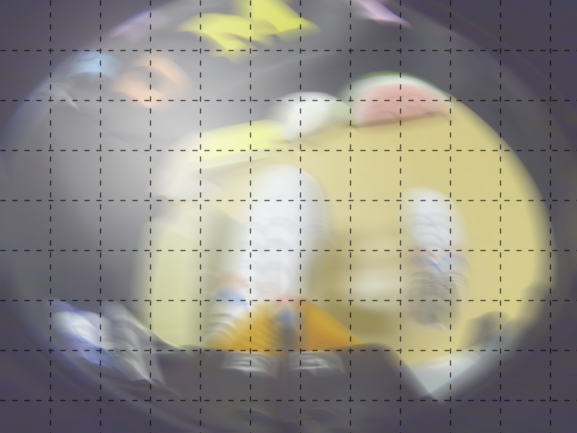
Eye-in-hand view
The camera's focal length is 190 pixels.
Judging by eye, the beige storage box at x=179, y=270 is 38.6 cm from the camera.
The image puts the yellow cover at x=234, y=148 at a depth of 50.6 cm.
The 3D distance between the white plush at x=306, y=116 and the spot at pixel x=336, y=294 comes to 43.9 cm.
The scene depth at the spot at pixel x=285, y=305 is 11.6 cm.
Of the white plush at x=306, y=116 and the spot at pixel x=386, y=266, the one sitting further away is the white plush at x=306, y=116.
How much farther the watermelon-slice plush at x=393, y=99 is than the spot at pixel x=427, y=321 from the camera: 12.4 cm.
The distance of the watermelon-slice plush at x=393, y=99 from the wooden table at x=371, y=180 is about 21.5 cm.
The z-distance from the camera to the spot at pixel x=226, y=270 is 28.4 cm.
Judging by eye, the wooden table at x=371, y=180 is 34.0 cm from the camera.
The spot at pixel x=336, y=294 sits 27.3 cm from the camera.
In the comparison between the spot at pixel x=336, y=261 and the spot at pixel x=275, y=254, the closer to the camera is the spot at pixel x=275, y=254.
